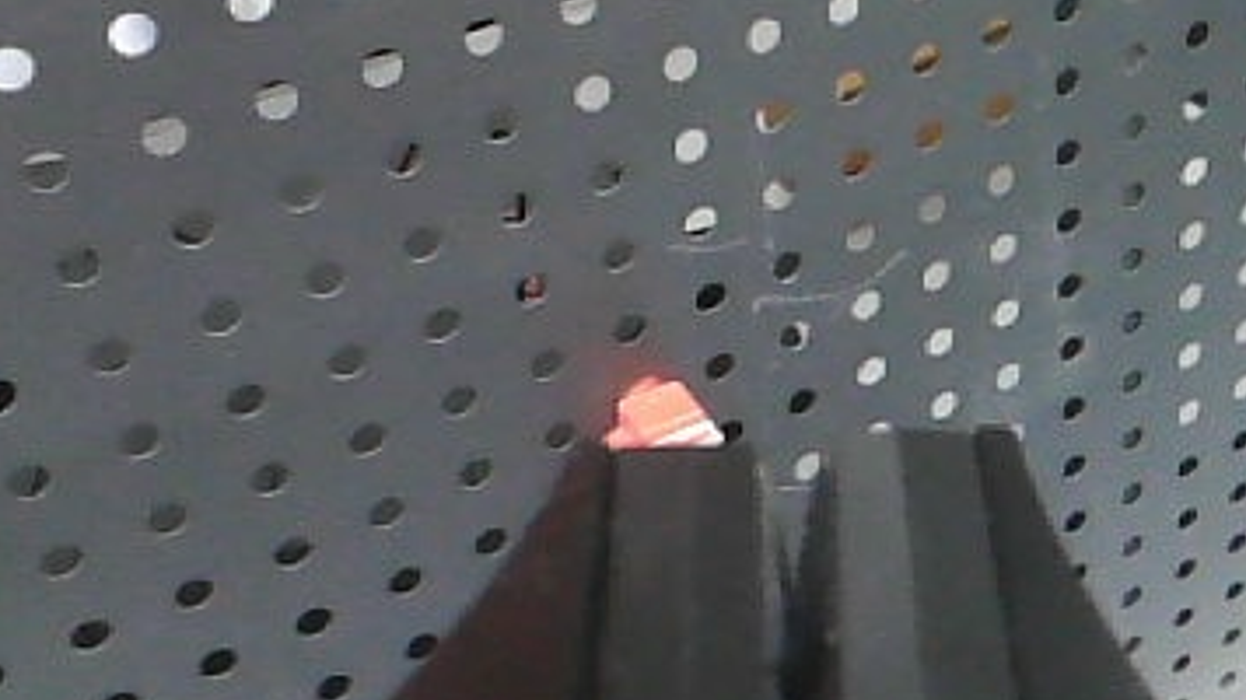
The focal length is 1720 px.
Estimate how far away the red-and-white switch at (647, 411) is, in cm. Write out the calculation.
Real span ≈ 1.6 cm
Endpoints: (614, 411), (708, 411)
Span in pixels = 708 − 614 = 94 px
Depth = focal length × real span ÷ span in pixels = 1720 × 1.6 ÷ 94 = 29.3 cm
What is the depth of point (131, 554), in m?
0.269
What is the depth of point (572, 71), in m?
0.271
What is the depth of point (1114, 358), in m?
0.367
